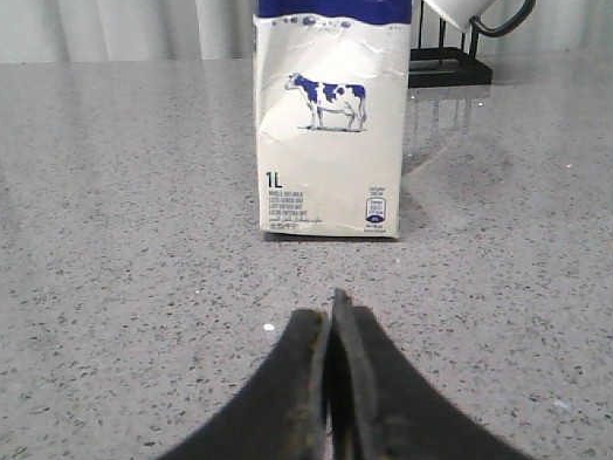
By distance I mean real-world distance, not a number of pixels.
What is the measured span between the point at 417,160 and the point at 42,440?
0.961 ft

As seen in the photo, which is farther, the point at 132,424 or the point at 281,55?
the point at 281,55

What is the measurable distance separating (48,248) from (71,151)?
0.157m

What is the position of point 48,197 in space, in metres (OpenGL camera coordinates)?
(-0.162, 0.021, -0.370)

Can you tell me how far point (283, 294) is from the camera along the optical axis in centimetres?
26.3

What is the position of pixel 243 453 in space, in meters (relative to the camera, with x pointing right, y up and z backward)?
(-0.007, -0.026, -0.067)

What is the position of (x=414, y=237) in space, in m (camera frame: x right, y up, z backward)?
(0.058, -0.004, -0.305)

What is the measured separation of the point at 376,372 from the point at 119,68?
700mm

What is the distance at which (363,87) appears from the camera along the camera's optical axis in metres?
0.263

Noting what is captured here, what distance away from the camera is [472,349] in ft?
0.736

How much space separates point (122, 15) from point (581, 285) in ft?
2.120

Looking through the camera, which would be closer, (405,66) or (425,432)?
(425,432)

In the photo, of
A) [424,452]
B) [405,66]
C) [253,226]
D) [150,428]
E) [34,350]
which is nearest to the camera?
[424,452]

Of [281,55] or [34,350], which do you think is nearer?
[34,350]

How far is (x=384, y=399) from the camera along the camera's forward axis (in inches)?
3.14

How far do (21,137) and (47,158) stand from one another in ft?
0.220

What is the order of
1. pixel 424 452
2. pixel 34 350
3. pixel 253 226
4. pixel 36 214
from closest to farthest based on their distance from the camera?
pixel 424 452 < pixel 34 350 < pixel 253 226 < pixel 36 214

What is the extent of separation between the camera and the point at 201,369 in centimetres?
22.1

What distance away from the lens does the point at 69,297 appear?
10.56 inches

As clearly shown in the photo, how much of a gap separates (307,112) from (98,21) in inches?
21.98

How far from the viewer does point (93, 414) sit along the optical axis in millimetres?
204

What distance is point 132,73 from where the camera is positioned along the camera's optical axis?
68.0cm

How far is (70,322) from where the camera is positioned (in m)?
0.252
